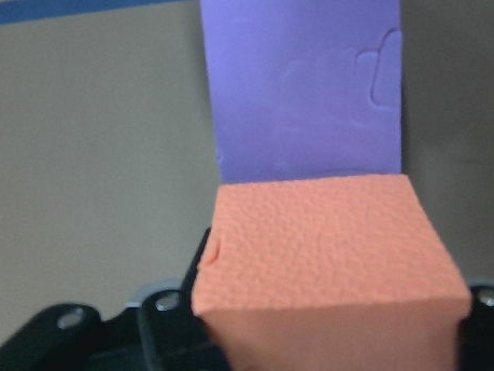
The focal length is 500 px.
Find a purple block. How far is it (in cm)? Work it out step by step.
Pixel: (306, 54)
Edge pixels: (210, 85), (400, 73)
Apparent size = √((400 − 210)² + (85 − 73)²) = 190 px
Actual size ≈ 5.8 cm
Distance = focal length × actual size / apparent size = 500 × 5.8 / 190 = 15.3 cm
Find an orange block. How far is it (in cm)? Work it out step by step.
Pixel: (329, 285)
Edge pixels: (197, 281), (463, 281)
Apparent size = 463 − 197 = 266 px
Actual size ≈ 5.7 cm
Distance = focal length × actual size / apparent size = 500 × 5.7 / 266 = 10.7 cm
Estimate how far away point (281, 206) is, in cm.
13.5
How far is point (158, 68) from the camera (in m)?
0.221
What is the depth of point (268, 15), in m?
0.150
